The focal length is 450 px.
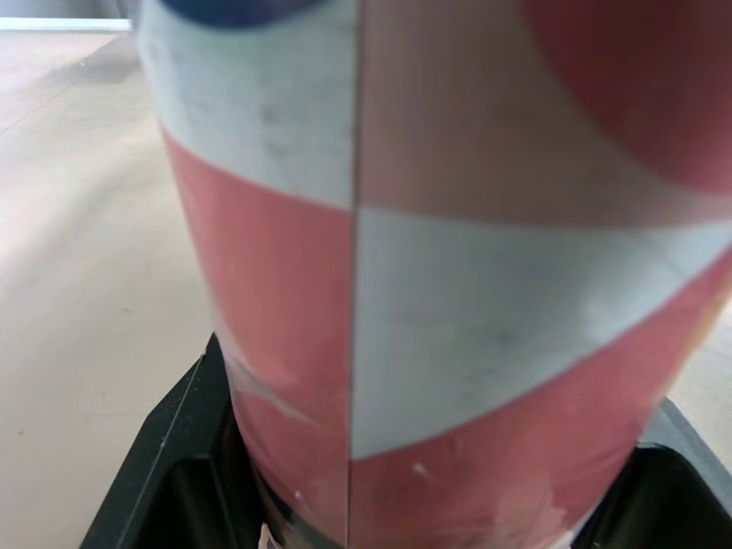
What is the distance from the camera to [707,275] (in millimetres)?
62

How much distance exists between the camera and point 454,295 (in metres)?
0.048

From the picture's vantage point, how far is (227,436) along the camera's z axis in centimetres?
6.2

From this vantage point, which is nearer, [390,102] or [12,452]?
[390,102]

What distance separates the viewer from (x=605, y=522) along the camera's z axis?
0.067 metres

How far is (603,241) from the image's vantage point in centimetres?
4.6

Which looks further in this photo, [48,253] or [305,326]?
[48,253]

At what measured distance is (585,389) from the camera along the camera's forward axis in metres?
0.055

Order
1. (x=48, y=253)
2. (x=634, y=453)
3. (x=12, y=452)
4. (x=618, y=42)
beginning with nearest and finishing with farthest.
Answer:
(x=618, y=42), (x=634, y=453), (x=12, y=452), (x=48, y=253)

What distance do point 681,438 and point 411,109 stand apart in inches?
2.33

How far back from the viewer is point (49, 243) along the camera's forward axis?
19.9 cm

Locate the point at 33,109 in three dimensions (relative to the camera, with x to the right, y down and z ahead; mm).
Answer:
(-263, -130, 346)

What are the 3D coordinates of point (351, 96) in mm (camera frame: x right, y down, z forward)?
(-2, -17, 42)

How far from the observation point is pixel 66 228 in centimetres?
20.8

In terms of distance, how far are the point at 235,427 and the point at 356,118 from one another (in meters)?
0.046

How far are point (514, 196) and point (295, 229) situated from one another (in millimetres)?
23

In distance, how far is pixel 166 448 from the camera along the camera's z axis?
0.060 m

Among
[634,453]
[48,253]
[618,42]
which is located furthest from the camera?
[48,253]

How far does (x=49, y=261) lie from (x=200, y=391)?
0.165m

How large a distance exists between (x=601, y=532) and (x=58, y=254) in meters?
0.216

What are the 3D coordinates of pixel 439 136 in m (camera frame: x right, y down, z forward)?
(0.007, -0.013, 0.042)

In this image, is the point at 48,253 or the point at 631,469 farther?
the point at 48,253

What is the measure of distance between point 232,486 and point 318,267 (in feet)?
0.119
